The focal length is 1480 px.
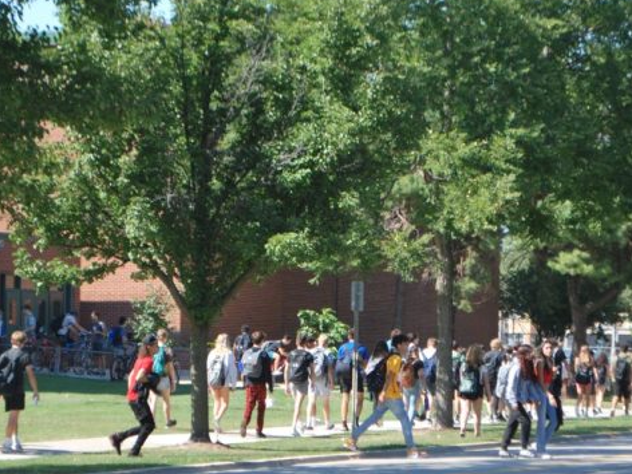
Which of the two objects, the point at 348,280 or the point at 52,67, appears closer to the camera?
the point at 52,67

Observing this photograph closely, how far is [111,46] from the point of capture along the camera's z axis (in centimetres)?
1939

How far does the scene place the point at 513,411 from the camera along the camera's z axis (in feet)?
73.5

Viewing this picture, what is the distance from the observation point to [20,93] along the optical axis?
17488 millimetres

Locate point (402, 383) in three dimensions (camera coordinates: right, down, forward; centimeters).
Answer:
(138, 234, 2365)

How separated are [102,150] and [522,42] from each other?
8.41 meters

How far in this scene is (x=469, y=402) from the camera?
28.5m

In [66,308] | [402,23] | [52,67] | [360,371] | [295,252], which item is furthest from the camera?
[66,308]

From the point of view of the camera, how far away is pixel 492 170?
26197 millimetres

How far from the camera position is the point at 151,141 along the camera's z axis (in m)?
22.2

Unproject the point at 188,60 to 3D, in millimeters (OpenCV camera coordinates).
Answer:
(-1935, -2665, 22398)

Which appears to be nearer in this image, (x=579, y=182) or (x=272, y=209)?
(x=272, y=209)

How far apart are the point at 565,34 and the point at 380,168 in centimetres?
670

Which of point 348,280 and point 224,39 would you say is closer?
point 224,39

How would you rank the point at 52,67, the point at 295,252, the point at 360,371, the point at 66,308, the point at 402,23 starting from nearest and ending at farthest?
1. the point at 52,67
2. the point at 295,252
3. the point at 402,23
4. the point at 360,371
5. the point at 66,308

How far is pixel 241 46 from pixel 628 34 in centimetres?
861

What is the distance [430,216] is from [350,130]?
4738 mm

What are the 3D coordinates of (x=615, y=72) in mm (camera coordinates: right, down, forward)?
(5544, -3039, 27524)

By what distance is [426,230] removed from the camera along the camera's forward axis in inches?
1221

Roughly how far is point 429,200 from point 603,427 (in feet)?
26.2

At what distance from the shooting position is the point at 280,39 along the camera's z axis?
2285cm

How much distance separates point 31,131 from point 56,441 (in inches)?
290

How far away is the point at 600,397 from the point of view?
40.1m
